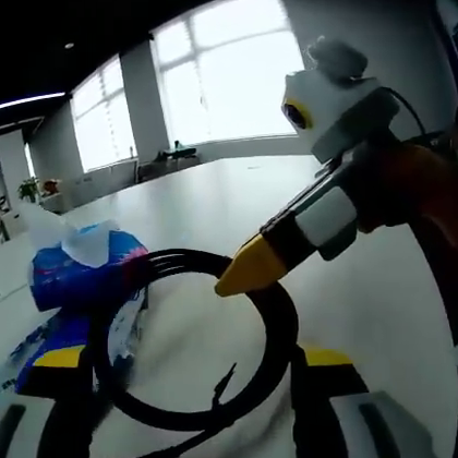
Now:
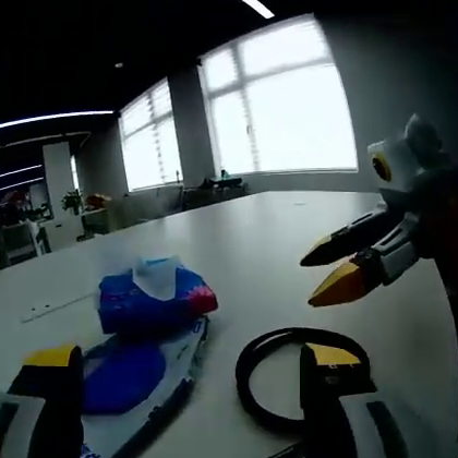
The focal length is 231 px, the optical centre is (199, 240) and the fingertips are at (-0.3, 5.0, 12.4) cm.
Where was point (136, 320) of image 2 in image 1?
[70, 292]
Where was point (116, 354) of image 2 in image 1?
[56, 334]
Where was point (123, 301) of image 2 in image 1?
[56, 274]
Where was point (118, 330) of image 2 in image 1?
[54, 306]
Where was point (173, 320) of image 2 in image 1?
[110, 288]
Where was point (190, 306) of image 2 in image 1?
[124, 271]
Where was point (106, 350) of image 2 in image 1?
[48, 331]
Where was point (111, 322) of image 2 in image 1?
[44, 297]
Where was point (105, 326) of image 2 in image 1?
[38, 303]
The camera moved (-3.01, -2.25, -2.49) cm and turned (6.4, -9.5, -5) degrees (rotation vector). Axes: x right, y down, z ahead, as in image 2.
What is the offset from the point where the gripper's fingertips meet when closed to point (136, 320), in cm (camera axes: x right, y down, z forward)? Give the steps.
Same point in image 1: (70, 292)
Lens distortion: too large to triangulate
Depth ~ 23.5 cm
Right of the camera ~ -6.8 cm
Down from the camera ~ 8.7 cm
From the fingertips = (right, down, depth) - fingertips = (-6.8, 8.7, 23.5) - (-0.3, 5.0, 12.4) = (-6.5, 3.7, 11.1) cm
Between the fingers? no
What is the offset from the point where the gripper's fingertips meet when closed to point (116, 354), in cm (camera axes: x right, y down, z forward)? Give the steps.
Same point in image 1: (56, 334)
Lens distortion: too large to triangulate
Depth ~ 22.4 cm
Right of the camera ~ -9.3 cm
Down from the camera ~ 12.8 cm
From the fingertips = (right, down, depth) - fingertips = (-9.3, 12.8, 22.4) - (-0.3, 5.0, 12.4) = (-9.0, 7.8, 10.0) cm
Between the fingers? no
